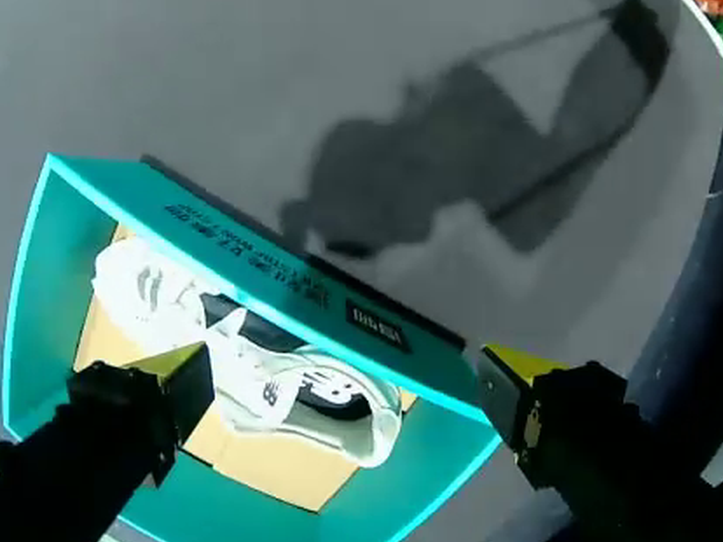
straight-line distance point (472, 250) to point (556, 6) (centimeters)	29.7
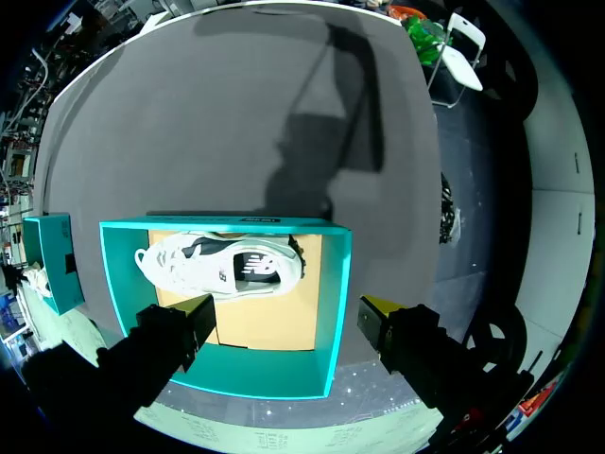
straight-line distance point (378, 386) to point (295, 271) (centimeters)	171.1
